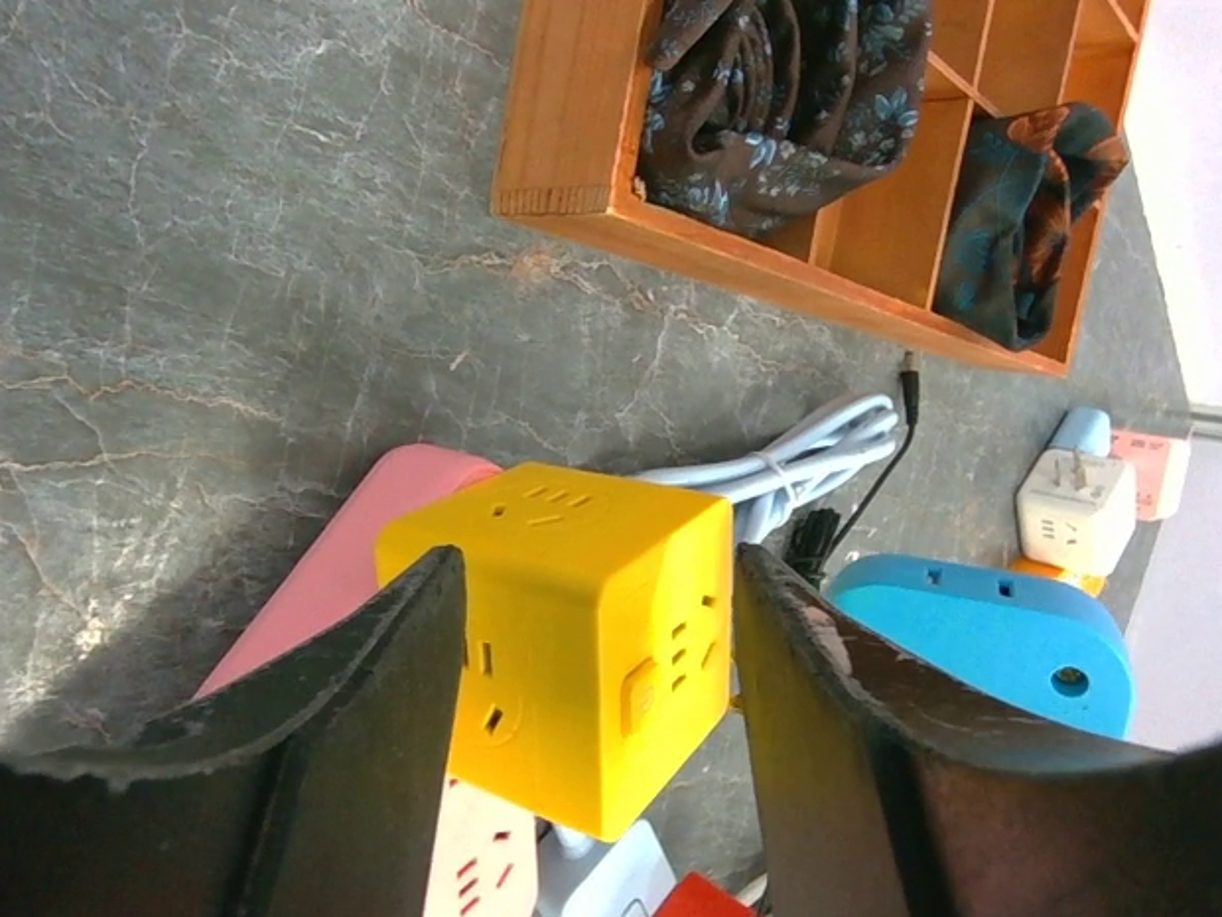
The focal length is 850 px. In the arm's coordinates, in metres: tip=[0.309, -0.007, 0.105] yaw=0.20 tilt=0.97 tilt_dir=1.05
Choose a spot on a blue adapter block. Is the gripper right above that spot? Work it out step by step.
Blue adapter block: at (1014, 632)
Spot straight below the gripper: (428, 500)
Gap right in the picture: about 0.052 m
Gap up in the picture: about -0.015 m
Picture right, in the arm's axes = (cos(yaw), sin(yaw)) = (cos(0.20), sin(0.20)) = (0.980, 0.199)
Picture up, in the arm's axes = (-sin(yaw), cos(yaw)) = (-0.199, 0.980)
Move = gap right * picture right + gap up * picture up = 0.052 * (0.980, 0.199) + (-0.015) * (-0.199, 0.980) = (0.054, -0.004) m
New position = tip + move = (0.309, -0.007) + (0.054, -0.004) = (0.363, -0.011) m
Distance to move = sqrt(0.054^2 + (-0.004)^2) = 0.054 m
Lined up (within 0.02 m)? 0.054 >= 0.02, so no
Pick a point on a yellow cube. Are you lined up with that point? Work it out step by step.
Yellow cube: at (596, 681)
Spot straight below the gripper: (428, 500)
Gap right in the picture: about 0.002 m
Gap up in the picture: about -0.026 m
Picture right, in the arm's axes = (cos(yaw), sin(yaw)) = (cos(0.20), sin(0.20)) = (0.980, 0.199)
Picture up, in the arm's axes = (-sin(yaw), cos(yaw)) = (-0.199, 0.980)
Move = gap right * picture right + gap up * picture up = 0.002 * (0.980, 0.199) + (-0.026) * (-0.199, 0.980) = (0.007, -0.025) m
New position = tip + move = (0.309, -0.007) + (0.007, -0.025) = (0.316, -0.032) m
Distance to move = sqrt(0.007^2 + (-0.025)^2) = 0.026 m
Lined up (within 0.02 m)? 0.026 >= 0.02, so no
